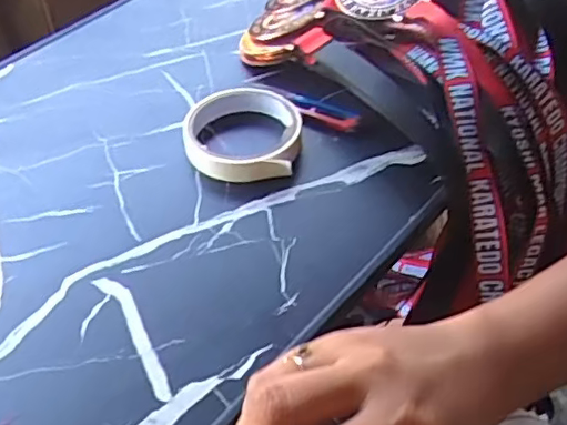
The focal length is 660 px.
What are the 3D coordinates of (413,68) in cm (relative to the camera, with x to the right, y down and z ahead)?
(10.2, -11.4, 52.2)

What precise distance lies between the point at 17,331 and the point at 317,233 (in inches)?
7.82

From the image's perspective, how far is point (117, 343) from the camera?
1.273 feet

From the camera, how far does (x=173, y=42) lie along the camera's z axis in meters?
0.611

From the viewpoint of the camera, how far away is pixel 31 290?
418 millimetres

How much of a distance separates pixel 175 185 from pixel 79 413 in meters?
0.178

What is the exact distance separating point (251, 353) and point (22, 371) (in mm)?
131

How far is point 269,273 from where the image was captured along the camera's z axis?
0.421 metres

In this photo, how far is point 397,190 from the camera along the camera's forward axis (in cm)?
47.2

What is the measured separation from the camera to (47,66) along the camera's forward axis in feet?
1.925

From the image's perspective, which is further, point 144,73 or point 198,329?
point 144,73

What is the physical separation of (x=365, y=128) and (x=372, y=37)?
0.087 meters

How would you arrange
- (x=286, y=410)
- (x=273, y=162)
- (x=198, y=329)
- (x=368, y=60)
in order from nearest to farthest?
1. (x=286, y=410)
2. (x=198, y=329)
3. (x=273, y=162)
4. (x=368, y=60)

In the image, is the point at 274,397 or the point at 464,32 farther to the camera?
the point at 464,32

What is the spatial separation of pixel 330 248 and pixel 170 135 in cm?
16.5

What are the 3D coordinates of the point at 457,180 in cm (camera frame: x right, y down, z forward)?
(12.3, -2.3, 46.9)

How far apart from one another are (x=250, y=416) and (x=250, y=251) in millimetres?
195

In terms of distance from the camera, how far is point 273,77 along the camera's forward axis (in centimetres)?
55.8

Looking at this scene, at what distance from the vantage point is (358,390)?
0.253 meters

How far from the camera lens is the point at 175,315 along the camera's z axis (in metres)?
0.399

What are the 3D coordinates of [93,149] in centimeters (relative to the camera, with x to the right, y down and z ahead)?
(-14.6, -4.9, 50.8)

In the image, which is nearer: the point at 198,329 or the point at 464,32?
the point at 198,329

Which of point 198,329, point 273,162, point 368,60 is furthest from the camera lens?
point 368,60
